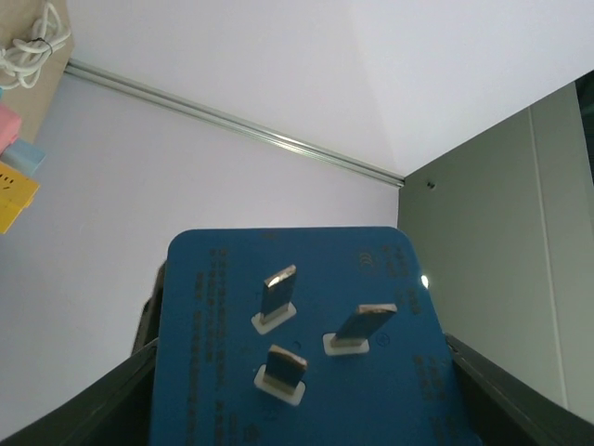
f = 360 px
what is distance between pixel (319, 263) and pixel (350, 137)
A) 25.7 cm
B) 48.4 cm
C) 91.2 cm
C
Who is nearer to the camera, pixel (423, 163) or pixel (564, 246)?
A) pixel (564, 246)
B) pixel (423, 163)
B
How far off is pixel (319, 263) from whoever took this picture?
A) 9.1 cm
B) 17.2 cm
A
How far is pixel (350, 137) from where the picture was taken?
A) 96.1 cm
B) 59.2 cm
A
Pixel (291, 98) further away than pixel (387, 308)?
A) Yes
B) No
A
Let me check the distance from pixel (291, 98) to pixel (564, 246).
A) 54.1 cm
B) 231.1 cm
C) 26.2 cm
D) 111.8 cm
D
Next, the distance between pixel (55, 94) and pixel (387, 308).
A) 97.2 cm
B) 62.9 cm
A
